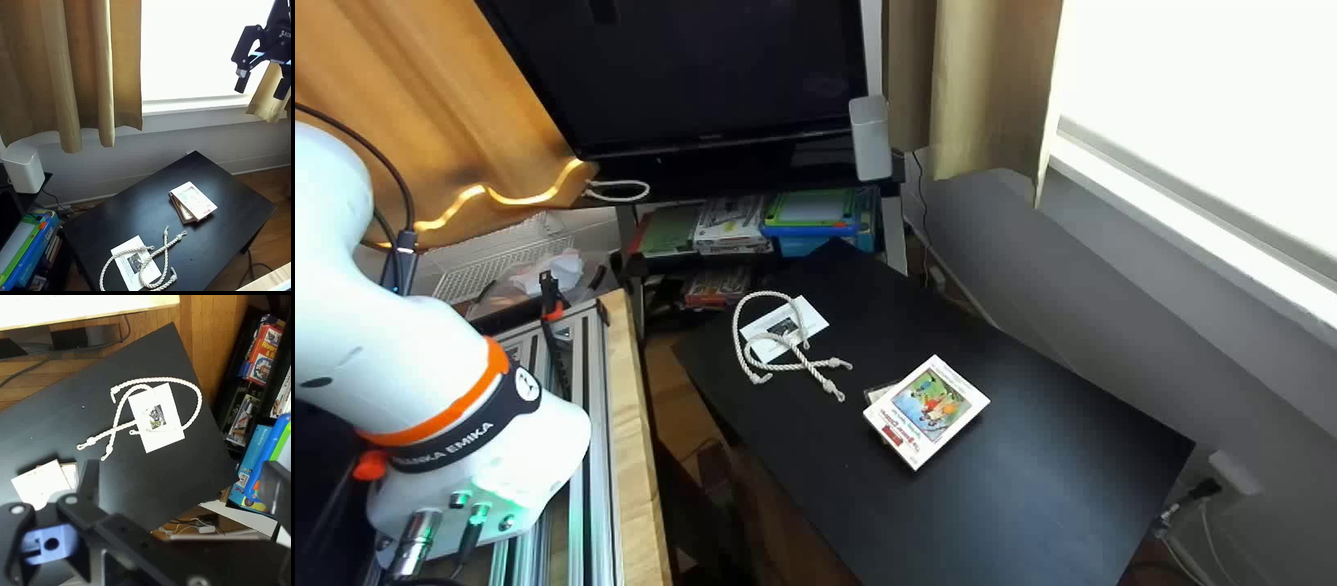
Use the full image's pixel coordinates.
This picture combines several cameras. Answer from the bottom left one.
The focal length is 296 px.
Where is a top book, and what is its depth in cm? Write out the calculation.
Position in the image: (41, 482)
Edges: (19, 497), (64, 475)
Apparent size = √((64 − 19)² + (497 − 475)²) = 50 px
Actual size ≈ 13.8 cm
Distance = focal length × actual size / apparent size = 296 × 13.8 / 50 = 81.7 cm
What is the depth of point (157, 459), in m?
0.916
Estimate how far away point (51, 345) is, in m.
1.085
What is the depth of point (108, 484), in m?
0.902
